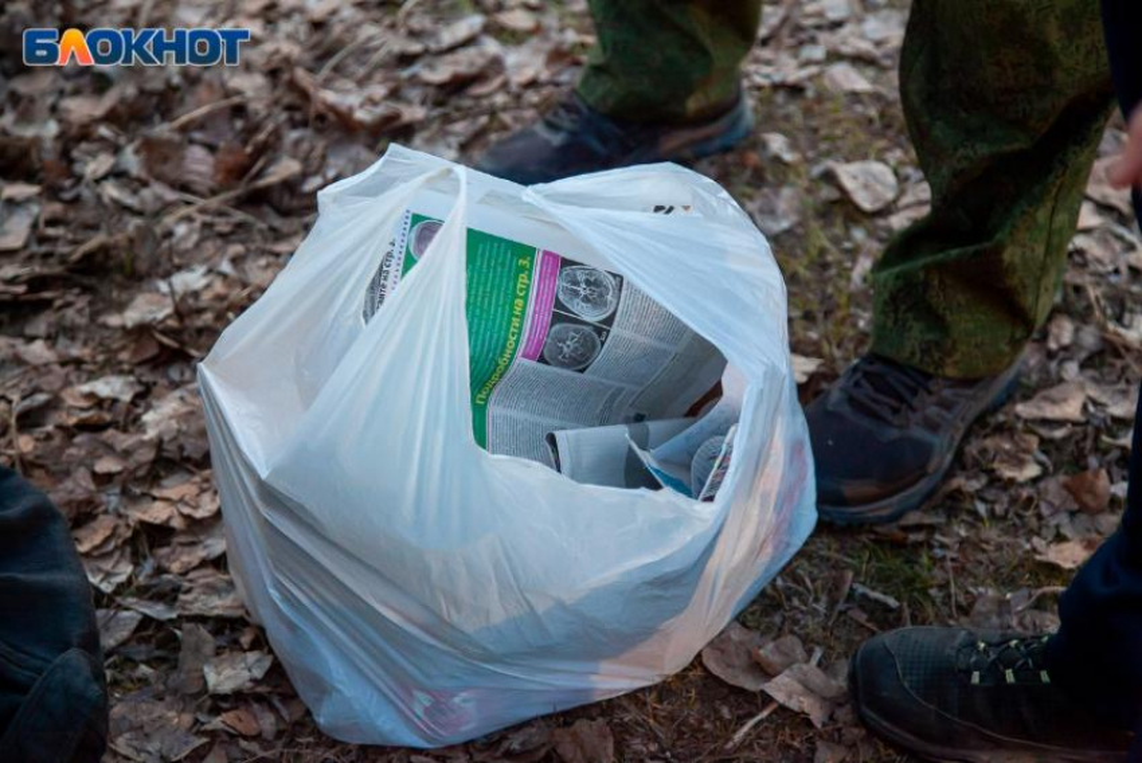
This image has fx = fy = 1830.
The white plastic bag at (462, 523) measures forty centimetres across.
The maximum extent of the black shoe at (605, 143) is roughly twenty-seven centimetres.
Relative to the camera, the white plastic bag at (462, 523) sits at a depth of one hundred twenty-four centimetres.
